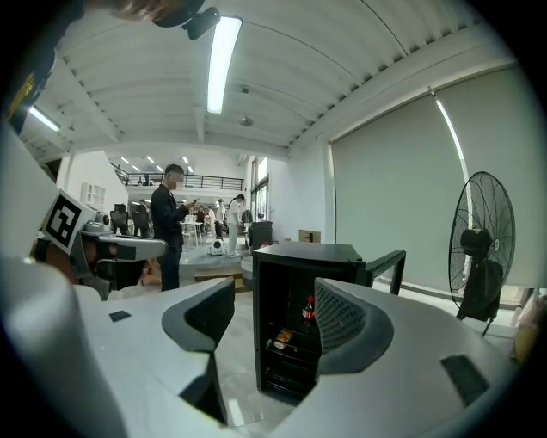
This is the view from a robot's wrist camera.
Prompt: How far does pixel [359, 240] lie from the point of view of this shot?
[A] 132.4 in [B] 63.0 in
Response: B

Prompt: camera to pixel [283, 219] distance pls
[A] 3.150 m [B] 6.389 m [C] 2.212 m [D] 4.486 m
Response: A

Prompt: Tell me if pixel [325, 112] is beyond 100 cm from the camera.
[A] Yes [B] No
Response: A

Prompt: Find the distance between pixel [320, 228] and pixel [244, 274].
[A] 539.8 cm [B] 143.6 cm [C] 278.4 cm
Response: B

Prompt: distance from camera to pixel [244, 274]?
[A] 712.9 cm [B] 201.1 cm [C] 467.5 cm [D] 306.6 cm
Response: B

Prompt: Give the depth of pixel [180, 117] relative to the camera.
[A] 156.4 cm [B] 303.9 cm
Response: A

